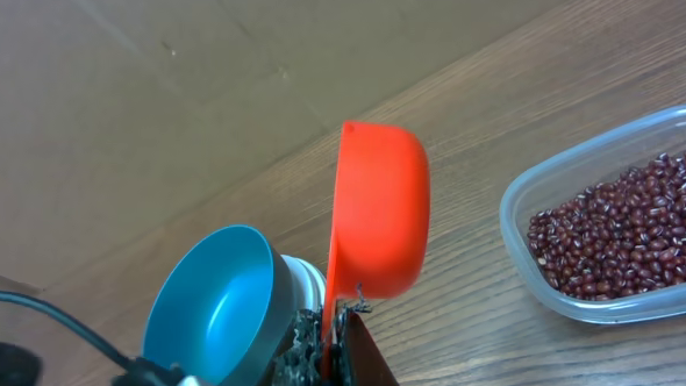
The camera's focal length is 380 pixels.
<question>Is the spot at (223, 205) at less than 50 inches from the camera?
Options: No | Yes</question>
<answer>Yes</answer>
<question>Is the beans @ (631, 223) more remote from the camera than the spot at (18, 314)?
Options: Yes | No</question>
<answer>No</answer>
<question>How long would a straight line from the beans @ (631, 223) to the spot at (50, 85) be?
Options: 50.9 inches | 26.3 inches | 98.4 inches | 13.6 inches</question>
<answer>26.3 inches</answer>
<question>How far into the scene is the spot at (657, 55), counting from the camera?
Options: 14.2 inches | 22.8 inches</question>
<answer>14.2 inches</answer>
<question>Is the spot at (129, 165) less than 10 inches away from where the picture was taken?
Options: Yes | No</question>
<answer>No</answer>
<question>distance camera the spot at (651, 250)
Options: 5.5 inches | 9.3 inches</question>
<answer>9.3 inches</answer>
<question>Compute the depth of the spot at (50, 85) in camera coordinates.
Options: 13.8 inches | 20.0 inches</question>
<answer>20.0 inches</answer>
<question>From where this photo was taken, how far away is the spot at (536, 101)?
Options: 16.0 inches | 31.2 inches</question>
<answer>16.0 inches</answer>
